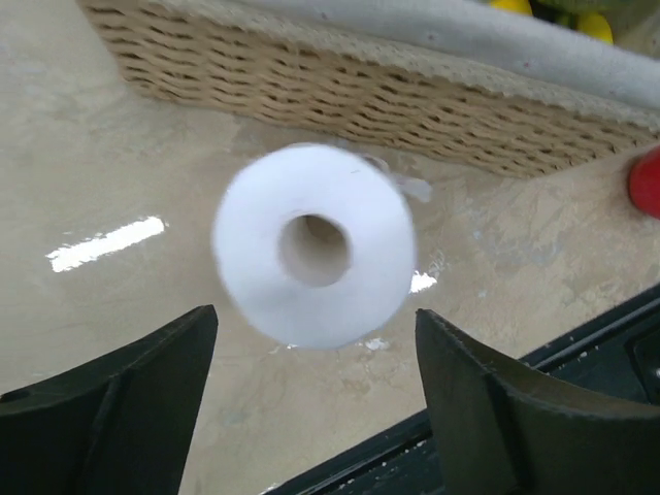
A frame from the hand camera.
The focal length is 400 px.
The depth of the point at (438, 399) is 115 mm.
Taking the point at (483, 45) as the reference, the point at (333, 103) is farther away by 99 mm.
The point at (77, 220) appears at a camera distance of 297 mm.
